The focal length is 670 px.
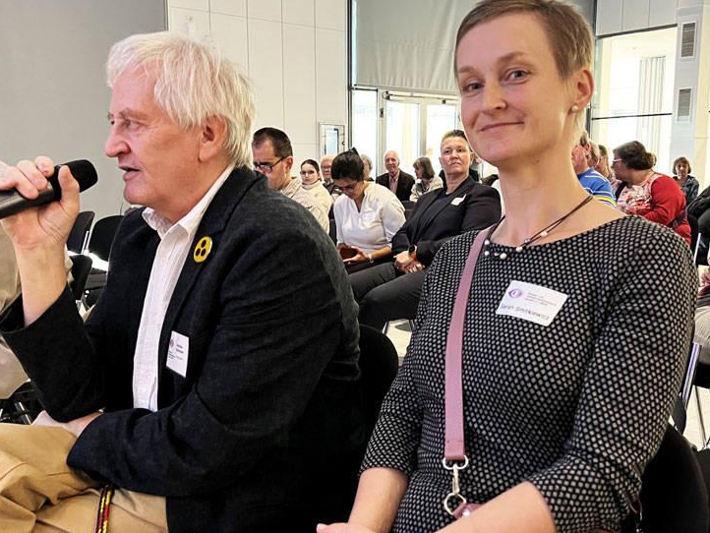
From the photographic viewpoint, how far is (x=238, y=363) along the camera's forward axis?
3.92 feet

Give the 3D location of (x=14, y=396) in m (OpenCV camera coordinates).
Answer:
(-1.26, 0.48, 2.49)

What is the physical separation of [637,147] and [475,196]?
1.81 m

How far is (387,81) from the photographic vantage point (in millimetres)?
10238

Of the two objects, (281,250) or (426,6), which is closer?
(281,250)

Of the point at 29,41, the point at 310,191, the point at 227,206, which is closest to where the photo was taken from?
the point at 227,206

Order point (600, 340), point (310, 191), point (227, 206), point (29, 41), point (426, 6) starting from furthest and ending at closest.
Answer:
point (426, 6) > point (29, 41) > point (310, 191) > point (227, 206) > point (600, 340)

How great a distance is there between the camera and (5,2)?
7.11m

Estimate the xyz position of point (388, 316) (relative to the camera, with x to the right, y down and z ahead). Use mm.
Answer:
(204, 298, 3998)

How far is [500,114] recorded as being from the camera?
108 cm

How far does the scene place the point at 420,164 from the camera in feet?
30.7

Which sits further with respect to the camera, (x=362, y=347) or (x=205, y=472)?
(x=362, y=347)

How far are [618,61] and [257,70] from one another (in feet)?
28.5

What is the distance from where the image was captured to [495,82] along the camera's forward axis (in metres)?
1.09

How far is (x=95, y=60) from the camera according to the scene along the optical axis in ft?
25.2

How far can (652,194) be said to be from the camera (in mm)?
5026

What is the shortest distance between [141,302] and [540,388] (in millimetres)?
958

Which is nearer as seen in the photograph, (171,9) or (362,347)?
(362,347)

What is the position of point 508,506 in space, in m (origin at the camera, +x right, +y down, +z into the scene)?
(0.20, 0.31, 0.86)

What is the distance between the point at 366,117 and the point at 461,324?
31.0ft

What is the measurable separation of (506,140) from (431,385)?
0.42 meters

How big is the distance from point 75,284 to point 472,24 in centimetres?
280

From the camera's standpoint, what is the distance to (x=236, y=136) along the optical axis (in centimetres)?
146
